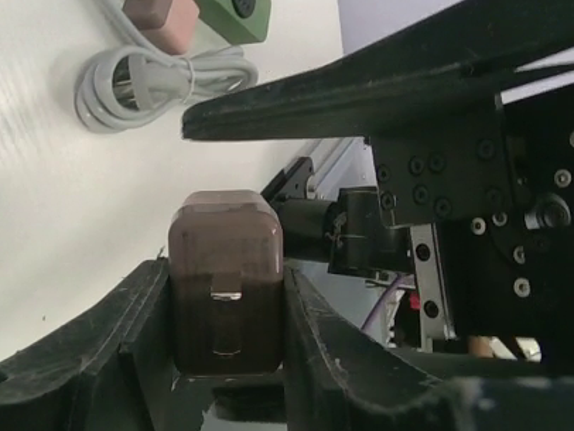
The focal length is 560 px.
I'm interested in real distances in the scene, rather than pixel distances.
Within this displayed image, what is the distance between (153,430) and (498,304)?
0.376 feet

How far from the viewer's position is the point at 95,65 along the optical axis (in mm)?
311

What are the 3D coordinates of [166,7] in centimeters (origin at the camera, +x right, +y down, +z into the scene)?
(-7.7, -13.2, 34.4)

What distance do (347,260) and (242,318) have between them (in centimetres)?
36.5

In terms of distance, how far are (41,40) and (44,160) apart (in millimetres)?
65

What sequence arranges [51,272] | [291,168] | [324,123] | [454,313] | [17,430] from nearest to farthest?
[17,430]
[324,123]
[454,313]
[51,272]
[291,168]

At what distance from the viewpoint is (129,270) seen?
372 millimetres

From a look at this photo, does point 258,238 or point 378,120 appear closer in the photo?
point 258,238

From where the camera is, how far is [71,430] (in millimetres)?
66

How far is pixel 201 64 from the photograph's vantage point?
38.8 cm

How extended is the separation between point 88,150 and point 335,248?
0.816ft

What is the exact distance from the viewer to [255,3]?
0.442 m

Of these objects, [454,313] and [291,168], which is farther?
[291,168]

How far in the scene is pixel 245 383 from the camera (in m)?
0.145

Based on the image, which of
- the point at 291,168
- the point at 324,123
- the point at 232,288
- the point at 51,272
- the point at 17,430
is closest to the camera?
the point at 17,430

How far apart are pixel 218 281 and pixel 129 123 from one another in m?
0.232

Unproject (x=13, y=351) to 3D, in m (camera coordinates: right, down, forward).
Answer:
(-0.149, 0.074, 0.290)

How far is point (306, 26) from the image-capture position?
60.5cm

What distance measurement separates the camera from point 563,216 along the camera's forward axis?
0.163 meters

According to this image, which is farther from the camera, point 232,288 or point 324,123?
point 324,123

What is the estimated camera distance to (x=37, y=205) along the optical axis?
29.7 cm

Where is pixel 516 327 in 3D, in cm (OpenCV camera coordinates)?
(7.0, 3.4, 17.3)

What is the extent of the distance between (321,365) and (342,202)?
0.438 metres
